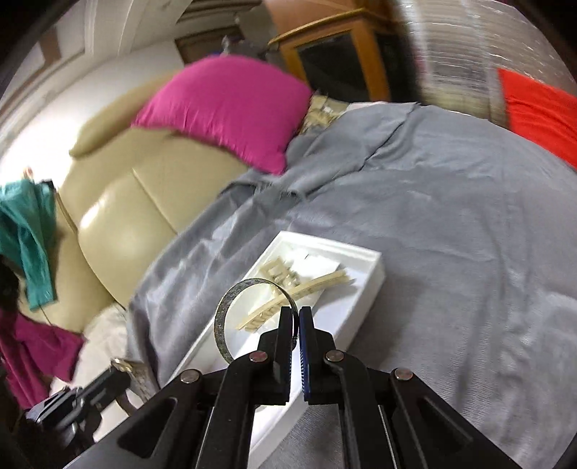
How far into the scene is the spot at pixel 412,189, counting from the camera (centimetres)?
roughly 31.9 centimetres
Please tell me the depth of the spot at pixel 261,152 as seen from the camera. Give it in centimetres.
roughly 41.8 centimetres
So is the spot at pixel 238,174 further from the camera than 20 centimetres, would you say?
yep
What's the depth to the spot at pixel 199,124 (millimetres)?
roughly 373 millimetres
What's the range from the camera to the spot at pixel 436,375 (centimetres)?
roughly 14.3 centimetres
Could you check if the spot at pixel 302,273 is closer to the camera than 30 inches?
yep
